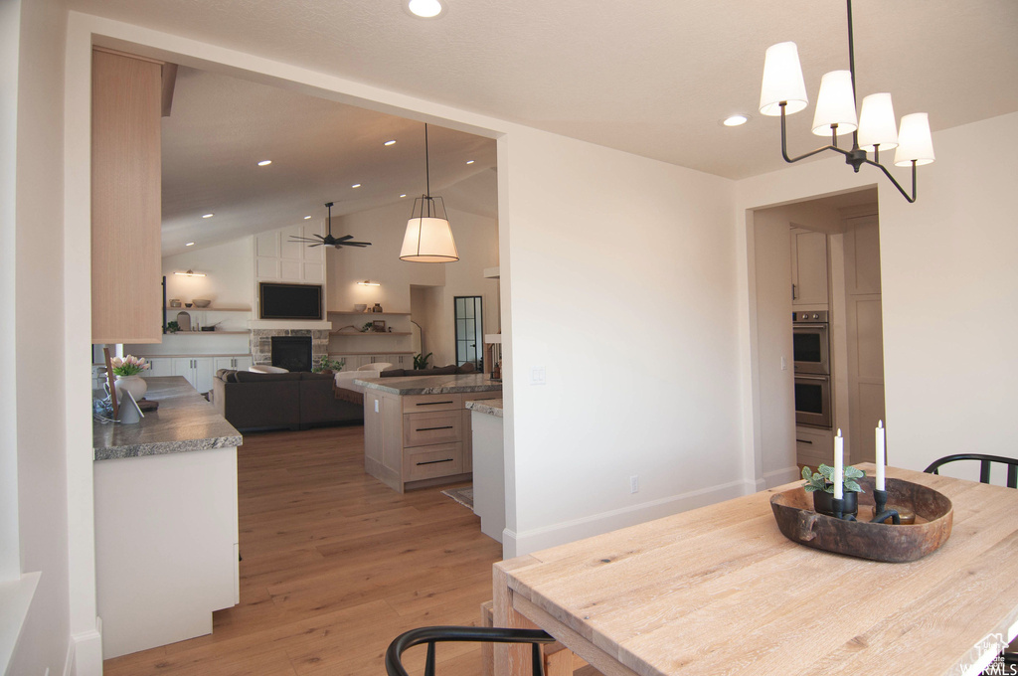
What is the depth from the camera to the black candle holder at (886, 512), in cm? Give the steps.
Edge pixels: (883, 490), (883, 522)
True size across the view ≈ 8.1 cm
Size in pixels = 522 - 490 = 32 px
Focal length ≈ 550 px
Distance = focal length · true size / size in pixels = 550 · 8.1 / 32 = 139.2 cm
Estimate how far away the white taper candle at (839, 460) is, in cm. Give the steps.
Edge pixels: (839, 428), (838, 499)
True size across the view ≈ 17.2 cm
Size in pixels = √((839 - 838)² + (499 - 428)²) = 71 px
Distance = focal length · true size / size in pixels = 550 · 17.2 / 71 = 133.2 cm
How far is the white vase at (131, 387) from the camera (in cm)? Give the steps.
Edge pixels: (115, 385), (147, 385)
True size across the view ≈ 17.1 cm
Size in pixels = 147 - 115 = 32 px
Distance = focal length · true size / size in pixels = 550 · 17.1 / 32 = 293.9 cm
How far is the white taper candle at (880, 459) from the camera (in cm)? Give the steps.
Edge pixels: (880, 420), (880, 490)
True size across the view ≈ 17.5 cm
Size in pixels = 490 - 420 = 70 px
Distance = focal length · true size / size in pixels = 550 · 17.5 / 70 = 137.5 cm
